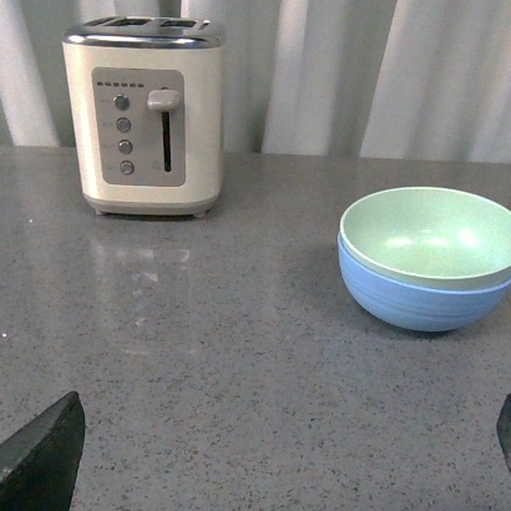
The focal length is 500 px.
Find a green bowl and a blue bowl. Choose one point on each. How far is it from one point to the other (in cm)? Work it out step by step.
Green bowl: pixel (435, 237), depth ≈ 43.9 cm
Blue bowl: pixel (403, 304), depth ≈ 35.2 cm
Gap across the image ≈ 8.3 cm
Depth gap = 43.9 - 35.2 = 8.7 cm
Distance = √(gap across the image² + depth gap²) = √(8.3² + 8.7²) = 12.0 cm
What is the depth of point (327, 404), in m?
0.32
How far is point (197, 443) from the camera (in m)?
0.28
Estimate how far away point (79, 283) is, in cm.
42.8
